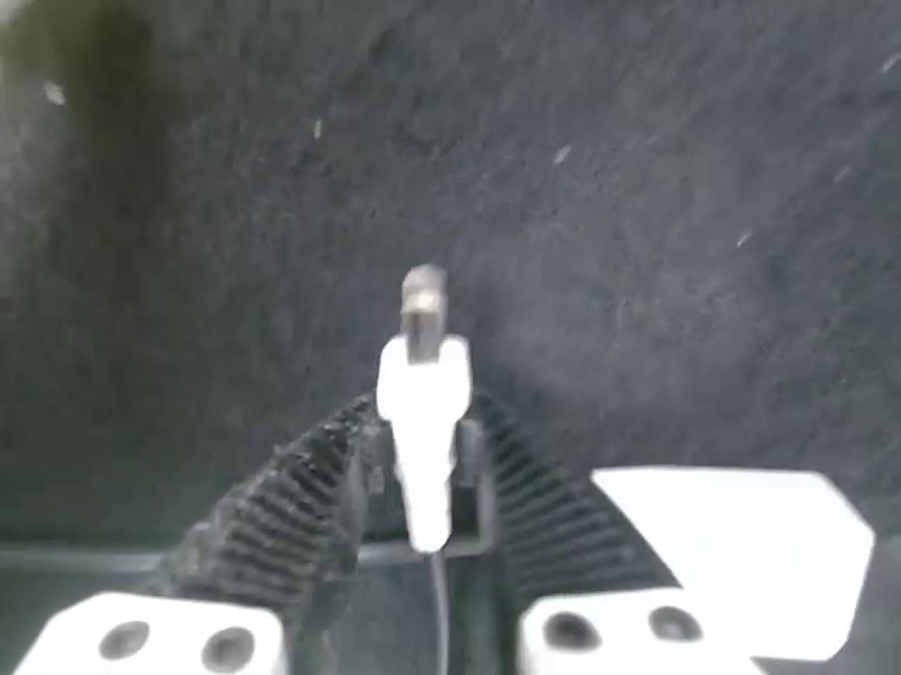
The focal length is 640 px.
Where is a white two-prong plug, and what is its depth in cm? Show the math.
Position in the image: (420, 381)
Opposite edges: (376, 403), (465, 413)
Size in pixels = sqrt((465 - 376)^2 + (413 - 403)^2) = 90 px
Real size: about 1.7 cm
Depth = focal length * real size / size in pixels = 640 * 1.7 / 90 = 12.1 cm
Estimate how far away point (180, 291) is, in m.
0.119
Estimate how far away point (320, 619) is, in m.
0.083
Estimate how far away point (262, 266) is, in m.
0.118
